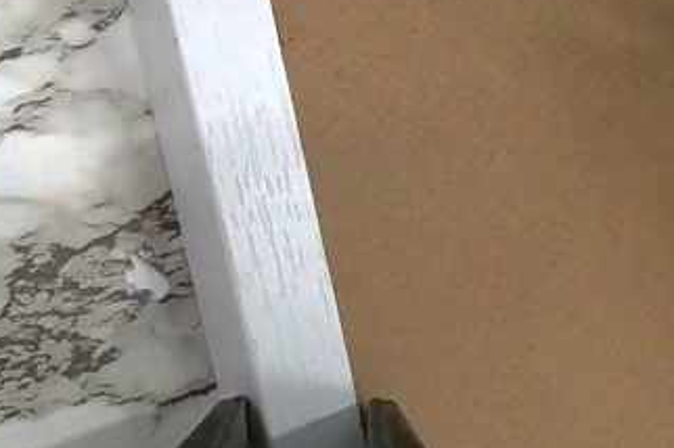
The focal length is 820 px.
The Euclidean distance from the gripper fingertips to the brown backing is 10.1 cm.
